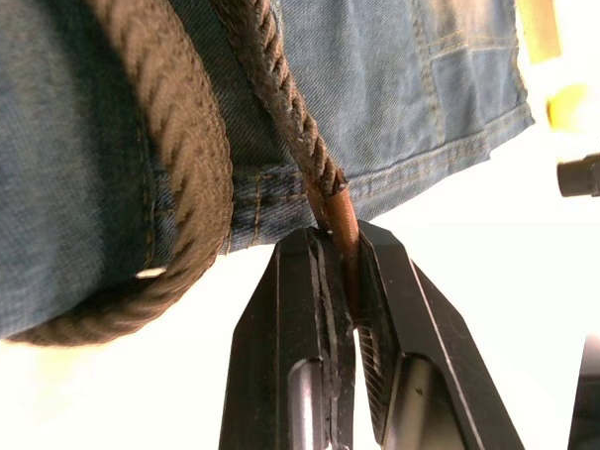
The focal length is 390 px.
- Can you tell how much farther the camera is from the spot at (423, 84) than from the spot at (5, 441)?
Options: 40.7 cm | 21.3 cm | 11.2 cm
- 11.2 cm
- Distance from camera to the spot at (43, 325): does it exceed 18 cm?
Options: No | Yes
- No
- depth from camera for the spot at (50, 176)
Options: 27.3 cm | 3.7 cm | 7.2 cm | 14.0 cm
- 7.2 cm
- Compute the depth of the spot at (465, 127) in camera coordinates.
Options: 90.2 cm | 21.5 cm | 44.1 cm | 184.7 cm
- 21.5 cm
